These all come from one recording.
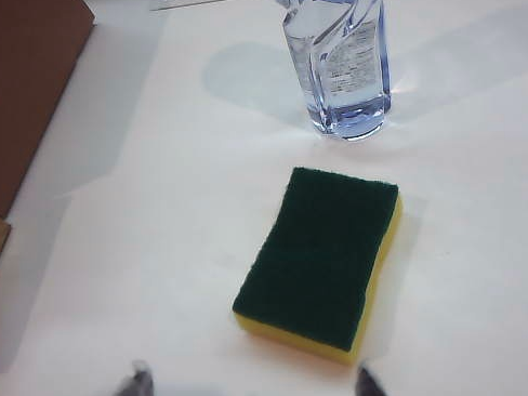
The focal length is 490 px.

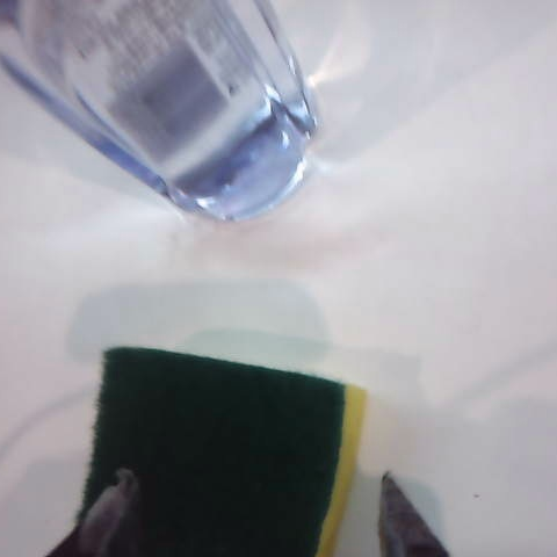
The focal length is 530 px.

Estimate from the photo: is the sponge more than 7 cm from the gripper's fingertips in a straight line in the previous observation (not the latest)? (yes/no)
yes
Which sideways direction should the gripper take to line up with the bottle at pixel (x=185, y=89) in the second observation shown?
left
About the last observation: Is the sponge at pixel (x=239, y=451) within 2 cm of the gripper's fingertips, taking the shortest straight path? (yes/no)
no
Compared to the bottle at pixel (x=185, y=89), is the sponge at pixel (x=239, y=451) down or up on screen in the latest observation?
down
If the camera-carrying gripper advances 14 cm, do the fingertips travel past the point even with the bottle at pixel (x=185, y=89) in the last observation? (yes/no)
yes
